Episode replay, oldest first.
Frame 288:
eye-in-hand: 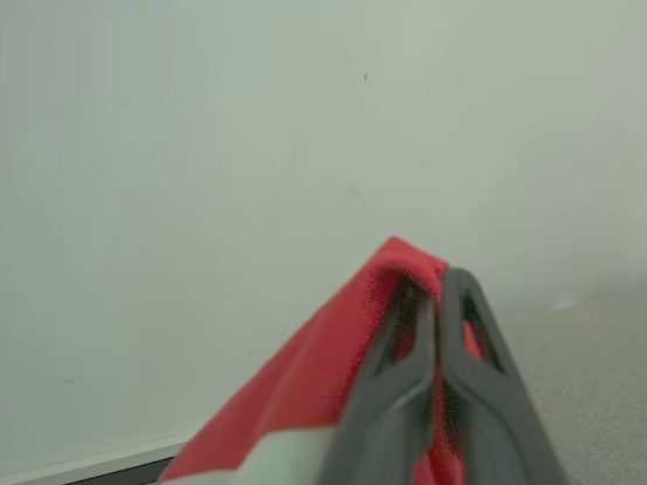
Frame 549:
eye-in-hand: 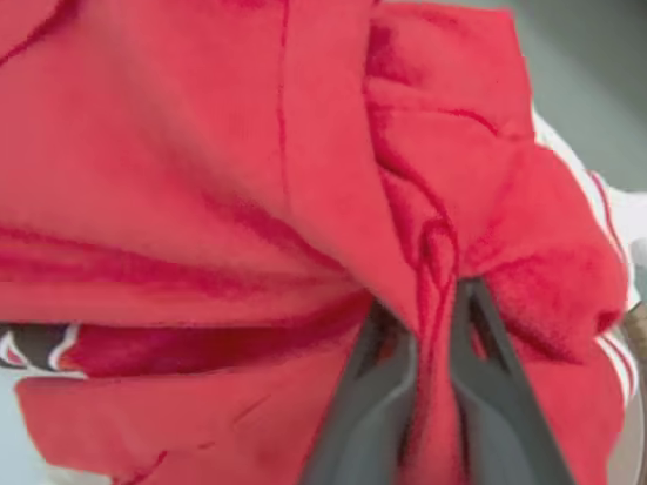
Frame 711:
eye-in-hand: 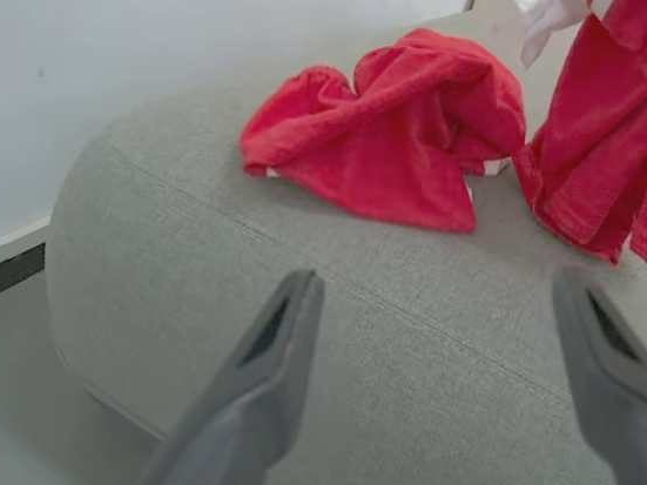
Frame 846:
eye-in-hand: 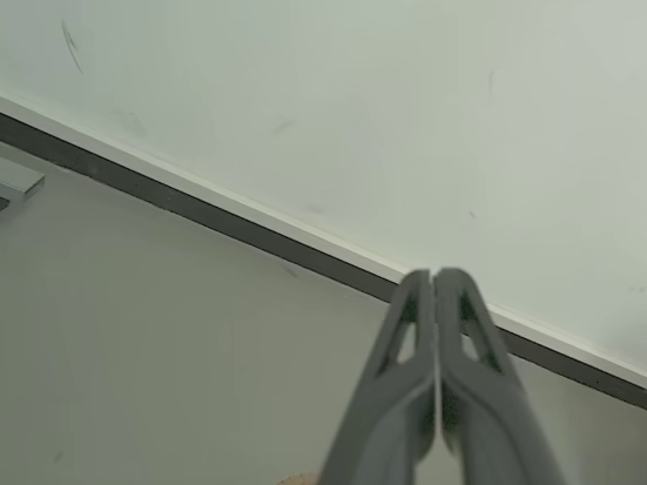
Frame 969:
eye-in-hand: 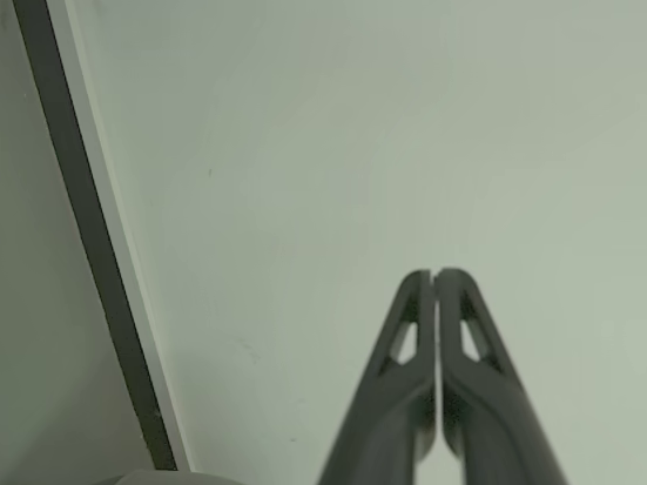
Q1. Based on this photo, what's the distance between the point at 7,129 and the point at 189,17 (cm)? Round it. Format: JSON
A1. {"answer_cm": 25}

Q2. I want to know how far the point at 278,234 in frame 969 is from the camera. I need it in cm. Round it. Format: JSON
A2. {"answer_cm": 80}

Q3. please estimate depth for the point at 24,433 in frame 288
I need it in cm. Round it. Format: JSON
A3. {"answer_cm": 73}

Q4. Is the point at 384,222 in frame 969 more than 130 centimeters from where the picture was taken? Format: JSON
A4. {"answer": false}

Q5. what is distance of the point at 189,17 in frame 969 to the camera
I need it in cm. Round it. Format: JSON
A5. {"answer_cm": 69}

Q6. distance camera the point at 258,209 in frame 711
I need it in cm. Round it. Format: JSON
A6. {"answer_cm": 40}

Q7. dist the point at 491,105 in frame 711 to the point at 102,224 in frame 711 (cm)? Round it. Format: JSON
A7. {"answer_cm": 29}

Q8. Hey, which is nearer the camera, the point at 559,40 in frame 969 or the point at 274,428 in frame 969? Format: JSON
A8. {"answer": "point at 559,40 in frame 969"}

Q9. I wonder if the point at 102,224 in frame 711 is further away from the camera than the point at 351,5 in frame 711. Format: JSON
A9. {"answer": false}

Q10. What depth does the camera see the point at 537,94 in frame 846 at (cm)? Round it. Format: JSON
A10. {"answer_cm": 66}

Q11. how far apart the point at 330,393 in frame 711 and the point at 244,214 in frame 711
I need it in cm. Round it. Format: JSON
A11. {"answer_cm": 13}

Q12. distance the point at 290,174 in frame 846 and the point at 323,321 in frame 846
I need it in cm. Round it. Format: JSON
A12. {"answer_cm": 21}

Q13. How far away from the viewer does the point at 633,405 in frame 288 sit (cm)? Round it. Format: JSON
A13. {"answer_cm": 59}

